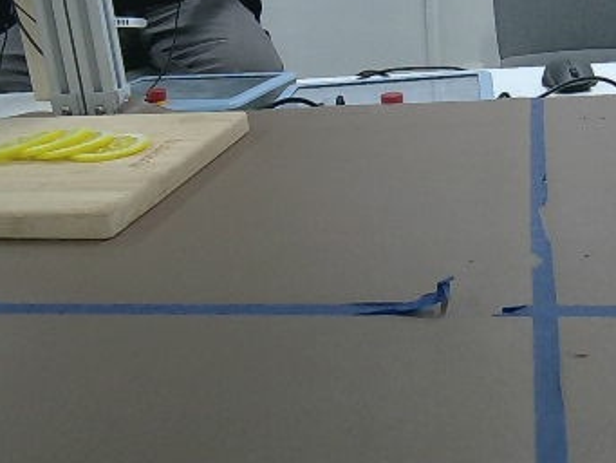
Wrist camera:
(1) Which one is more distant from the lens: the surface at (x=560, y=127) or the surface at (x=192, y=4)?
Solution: the surface at (x=192, y=4)
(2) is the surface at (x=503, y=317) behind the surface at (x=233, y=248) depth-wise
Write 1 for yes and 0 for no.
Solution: 0
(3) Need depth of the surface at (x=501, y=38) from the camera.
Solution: 2.150 m
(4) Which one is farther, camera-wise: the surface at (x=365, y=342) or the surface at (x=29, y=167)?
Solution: the surface at (x=29, y=167)
